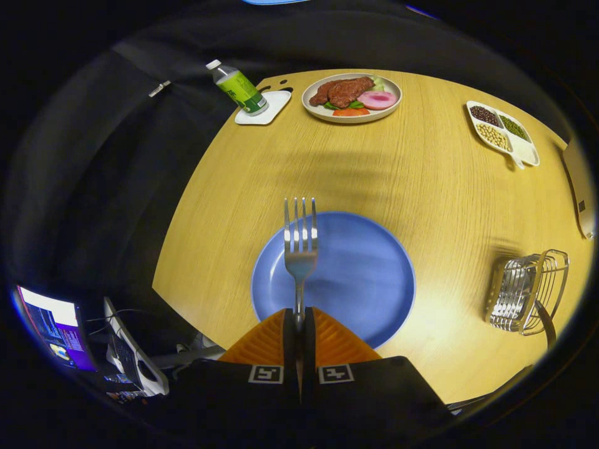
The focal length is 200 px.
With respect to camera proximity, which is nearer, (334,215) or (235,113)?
(334,215)

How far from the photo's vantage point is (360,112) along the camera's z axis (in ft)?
1.089

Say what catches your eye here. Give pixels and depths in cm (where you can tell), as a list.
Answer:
- blue plate (361,281): 24.7 cm
- round wooden table (445,206): 23.4 cm
- bean tray (504,133)

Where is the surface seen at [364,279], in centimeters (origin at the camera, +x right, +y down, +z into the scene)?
(8.4, 8.1, 24.6)

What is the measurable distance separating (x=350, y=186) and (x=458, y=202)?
0.170 m

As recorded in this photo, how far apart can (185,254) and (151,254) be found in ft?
1.741

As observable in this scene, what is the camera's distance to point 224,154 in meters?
0.455

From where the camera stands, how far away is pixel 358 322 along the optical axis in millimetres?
228

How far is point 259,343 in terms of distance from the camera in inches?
3.53

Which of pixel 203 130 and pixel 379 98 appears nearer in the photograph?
pixel 379 98

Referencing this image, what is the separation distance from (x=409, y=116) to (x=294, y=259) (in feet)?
1.222

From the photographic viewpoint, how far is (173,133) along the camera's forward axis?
0.693m

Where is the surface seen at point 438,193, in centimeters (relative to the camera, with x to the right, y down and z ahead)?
(20.0, -5.5, 24.4)

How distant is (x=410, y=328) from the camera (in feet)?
0.668

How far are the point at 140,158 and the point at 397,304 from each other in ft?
3.170

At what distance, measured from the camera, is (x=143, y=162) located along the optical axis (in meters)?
0.626

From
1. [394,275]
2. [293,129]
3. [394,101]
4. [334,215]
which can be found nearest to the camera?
[394,275]

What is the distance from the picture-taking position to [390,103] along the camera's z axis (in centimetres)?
30.7
